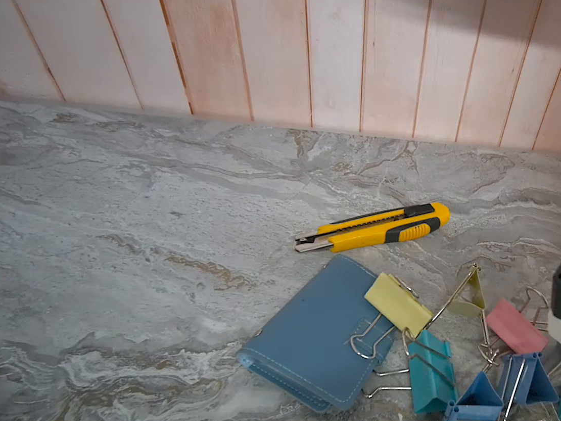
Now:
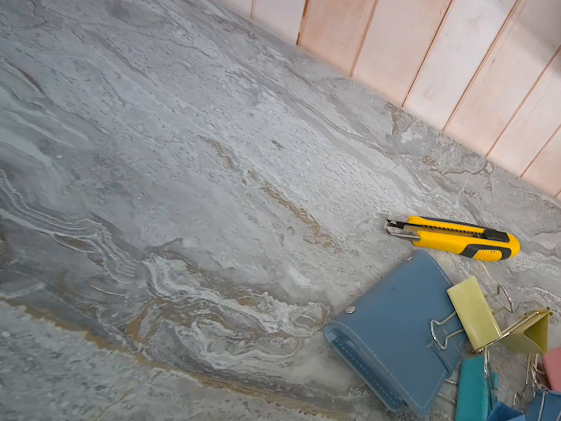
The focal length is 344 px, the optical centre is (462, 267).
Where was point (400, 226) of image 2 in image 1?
[310, 240]
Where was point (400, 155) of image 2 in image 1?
[308, 173]
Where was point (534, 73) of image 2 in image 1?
[418, 35]
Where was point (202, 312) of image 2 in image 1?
[121, 389]
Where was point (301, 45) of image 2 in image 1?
[195, 113]
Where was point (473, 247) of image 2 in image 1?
[394, 230]
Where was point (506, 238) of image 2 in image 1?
[429, 208]
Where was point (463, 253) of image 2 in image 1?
[387, 241]
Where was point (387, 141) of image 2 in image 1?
[293, 165]
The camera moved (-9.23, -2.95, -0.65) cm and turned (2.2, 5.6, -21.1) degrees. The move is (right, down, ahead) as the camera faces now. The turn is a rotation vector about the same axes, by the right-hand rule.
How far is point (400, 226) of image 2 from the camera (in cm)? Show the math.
Same point in image 1: (310, 240)
Lens distortion: small
Without the rotation = (310, 240) rotated by (-2.2, -5.6, 21.1) degrees = (288, 191)
Disparity in x = 288 − 400 = -112 px
Pixels from centre = 288 − 462 = -174 px
Depth = (focal length × move right − pixels from centre × move ahead) / disparity = (344 × (-9.23) − (-174) × (-0.65)) / (-112) = (-3175.12 − 113.1) / (-112) = -3288.22 / (-112) = 29.4 cm
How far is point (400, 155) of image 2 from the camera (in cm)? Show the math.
Same point in image 1: (308, 173)
Lens distortion: small, but non-square pixels can throw off triangulation
Depth ≈ 36.8 cm
